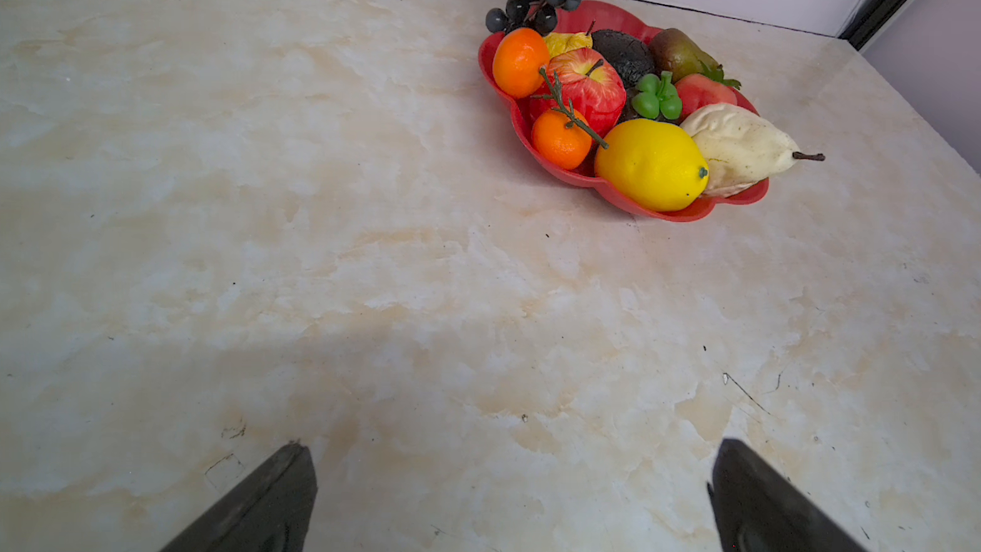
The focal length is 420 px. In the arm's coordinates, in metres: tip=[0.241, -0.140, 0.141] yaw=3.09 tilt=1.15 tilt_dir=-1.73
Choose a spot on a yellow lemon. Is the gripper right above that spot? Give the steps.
Yellow lemon: pixel (652, 164)
Where the gripper would land: (439, 529)
Error right in the image ~ 0.113 m
Error up in the image ~ 0.183 m
Image right, in the arm's axes = (cos(yaw), sin(yaw)) = (cos(3.09), sin(3.09)) = (-0.999, 0.052)
Image up, in the arm's axes = (-sin(yaw), cos(yaw)) = (-0.052, -0.999)
Move = error right * image right + error up * image up = 0.113 * (-0.999, 0.052) + 0.183 * (-0.052, -0.999) = (-0.122, -0.177) m
New position = tip + move = (0.241, -0.140) + (-0.122, -0.177) = (0.119, -0.317) m
Length of the move = sqrt((-0.122)**2 + (-0.177)**2) = 0.215 m
Lined up (within 0.02 m)? 0.215 >= 0.02, so no
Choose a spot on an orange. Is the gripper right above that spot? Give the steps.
Orange: pixel (519, 59)
Where the gripper would land: (439, 529)
Error right in the image ~ 0.020 m
Error up in the image ~ 0.243 m
Image right, in the arm's axes = (cos(yaw), sin(yaw)) = (cos(3.09), sin(3.09)) = (-0.999, 0.052)
Image up, in the arm's axes = (-sin(yaw), cos(yaw)) = (-0.052, -0.999)
Move = error right * image right + error up * image up = 0.020 * (-0.999, 0.052) + 0.243 * (-0.052, -0.999) = (-0.033, -0.242) m
New position = tip + move = (0.241, -0.140) + (-0.033, -0.242) = (0.208, -0.382) m
Length of the move = sqrt((-0.033)**2 + (-0.242)**2) = 0.244 m
Lined up (within 0.02 m)? 0.244 >= 0.02, so no
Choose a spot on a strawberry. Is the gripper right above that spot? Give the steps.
Strawberry: pixel (700, 92)
Where the gripper would land: (439, 529)
Error right in the image ~ 0.186 m
Error up in the image ~ 0.289 m
Image right, in the arm's axes = (cos(yaw), sin(yaw)) = (cos(3.09), sin(3.09)) = (-0.999, 0.052)
Image up, in the arm's axes = (-sin(yaw), cos(yaw)) = (-0.052, -0.999)
Move = error right * image right + error up * image up = 0.186 * (-0.999, 0.052) + 0.289 * (-0.052, -0.999) = (-0.201, -0.279) m
New position = tip + move = (0.241, -0.140) + (-0.201, -0.279) = (0.040, -0.419) m
Length of the move = sqrt((-0.201)**2 + (-0.279)**2) = 0.344 m
Lined up (within 0.02 m)? 0.344 >= 0.02, so no
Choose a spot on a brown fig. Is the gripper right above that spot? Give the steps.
Brown fig: pixel (677, 53)
Where the gripper would land: (439, 529)
Error right in the image ~ 0.173 m
Error up in the image ~ 0.333 m
Image right, in the arm's axes = (cos(yaw), sin(yaw)) = (cos(3.09), sin(3.09)) = (-0.999, 0.052)
Image up, in the arm's axes = (-sin(yaw), cos(yaw)) = (-0.052, -0.999)
Move = error right * image right + error up * image up = 0.173 * (-0.999, 0.052) + 0.333 * (-0.052, -0.999) = (-0.190, -0.324) m
New position = tip + move = (0.241, -0.140) + (-0.190, -0.324) = (0.051, -0.464) m
Length of the move = sqrt((-0.190)**2 + (-0.324)**2) = 0.376 m
Lined up (within 0.02 m)? 0.376 >= 0.02, so no
